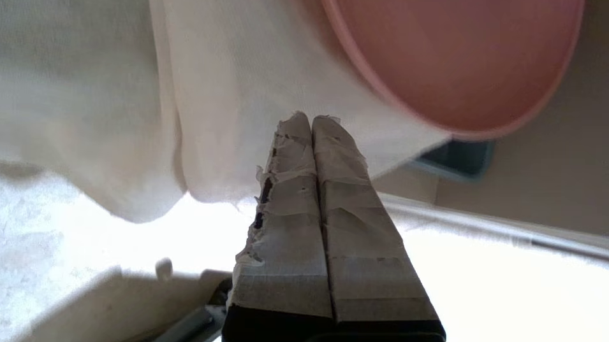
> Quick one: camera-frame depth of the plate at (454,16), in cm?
24.9 cm
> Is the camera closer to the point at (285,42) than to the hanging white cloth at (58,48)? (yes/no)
no
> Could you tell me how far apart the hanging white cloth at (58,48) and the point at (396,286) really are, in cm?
15.2 cm
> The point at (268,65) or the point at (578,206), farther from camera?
the point at (578,206)
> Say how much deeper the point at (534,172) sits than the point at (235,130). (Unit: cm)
9.9 cm
